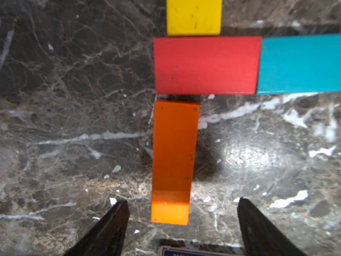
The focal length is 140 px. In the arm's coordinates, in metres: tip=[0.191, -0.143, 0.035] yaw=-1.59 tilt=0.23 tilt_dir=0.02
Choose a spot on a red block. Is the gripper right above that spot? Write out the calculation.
Red block: at (205, 65)
Spot straight below the gripper: (181, 194)
Error right in the picture ~ 0.014 m
Error up in the picture ~ 0.082 m
Picture right, in the arm's axes = (cos(yaw), sin(yaw)) = (cos(-1.59), sin(-1.59)) = (-0.019, -1.000)
Picture up, in the arm's axes = (-sin(yaw), cos(yaw)) = (1.000, -0.019)
Move = error right * picture right + error up * picture up = 0.014 * (-0.019, -1.000) + 0.082 * (1.000, -0.019) = (0.082, -0.016) m
Target = tip + move = (0.191, -0.143) + (0.082, -0.016) = (0.273, -0.159) m
Distance to move = sqrt(0.082**2 + (-0.016)**2) = 0.084 m
Lined up (within 0.02 m)? 0.084 >= 0.02, so no
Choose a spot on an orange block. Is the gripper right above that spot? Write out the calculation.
Orange block: at (173, 154)
Spot straight below the gripper: (181, 194)
Error right in the picture ~ -0.006 m
Error up in the picture ~ 0.029 m
Picture right, in the arm's axes = (cos(yaw), sin(yaw)) = (cos(-1.59), sin(-1.59)) = (-0.019, -1.000)
Picture up, in the arm's axes = (-sin(yaw), cos(yaw)) = (1.000, -0.019)
Move = error right * picture right + error up * picture up = -0.006 * (-0.019, -1.000) + 0.029 * (1.000, -0.019) = (0.029, 0.005) m
Target = tip + move = (0.191, -0.143) + (0.029, 0.005) = (0.220, -0.138) m
Distance to move = sqrt(0.029**2 + 0.005**2) = 0.029 m
Lined up (within 0.02 m)? 0.029 >= 0.02, so no
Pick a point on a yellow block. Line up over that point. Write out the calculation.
Yellow block: at (193, 18)
Spot straight below the gripper: (181, 194)
Error right in the picture ~ 0.007 m
Error up in the picture ~ 0.105 m
Picture right, in the arm's axes = (cos(yaw), sin(yaw)) = (cos(-1.59), sin(-1.59)) = (-0.019, -1.000)
Picture up, in the arm's axes = (-sin(yaw), cos(yaw)) = (1.000, -0.019)
Move = error right * picture right + error up * picture up = 0.007 * (-0.019, -1.000) + 0.105 * (1.000, -0.019) = (0.105, -0.009) m
Target = tip + move = (0.191, -0.143) + (0.105, -0.009) = (0.296, -0.152) m
Distance to move = sqrt(0.105**2 + (-0.009)**2) = 0.105 m
Lined up before the move (within 0.02 m)? 0.105 >= 0.02, so no
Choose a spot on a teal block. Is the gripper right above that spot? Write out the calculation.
Teal block: at (314, 63)
Spot straight below the gripper: (181, 194)
Error right in the picture ~ 0.075 m
Error up in the picture ~ 0.083 m
Picture right, in the arm's axes = (cos(yaw), sin(yaw)) = (cos(-1.59), sin(-1.59)) = (-0.019, -1.000)
Picture up, in the arm's axes = (-sin(yaw), cos(yaw)) = (1.000, -0.019)
Move = error right * picture right + error up * picture up = 0.075 * (-0.019, -1.000) + 0.083 * (1.000, -0.019) = (0.082, -0.077) m
Target = tip + move = (0.191, -0.143) + (0.082, -0.077) = (0.273, -0.220) m
Distance to move = sqrt(0.082**2 + (-0.077)**2) = 0.112 m
Lined up (within 0.02 m)? 0.112 >= 0.02, so no
